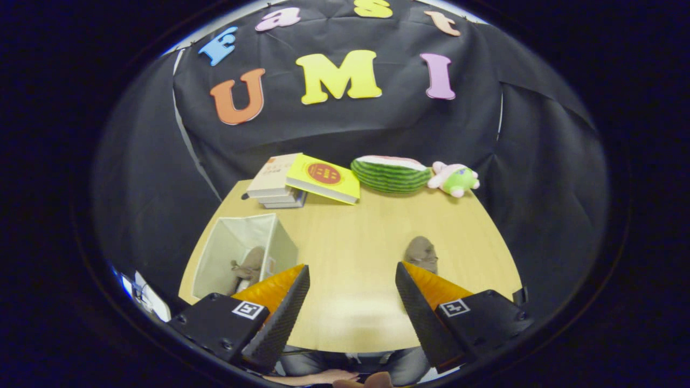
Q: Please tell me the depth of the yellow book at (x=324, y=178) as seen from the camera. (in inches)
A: 24.2 inches
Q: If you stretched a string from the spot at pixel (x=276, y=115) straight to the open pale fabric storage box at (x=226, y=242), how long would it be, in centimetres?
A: 64.1 centimetres
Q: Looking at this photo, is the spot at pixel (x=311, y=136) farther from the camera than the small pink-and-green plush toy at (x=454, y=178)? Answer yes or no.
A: yes
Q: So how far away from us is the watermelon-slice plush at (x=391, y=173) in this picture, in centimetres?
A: 58.2 centimetres
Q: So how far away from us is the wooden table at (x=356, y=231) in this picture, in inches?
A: 20.4 inches
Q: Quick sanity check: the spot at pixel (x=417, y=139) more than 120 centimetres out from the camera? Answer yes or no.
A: no
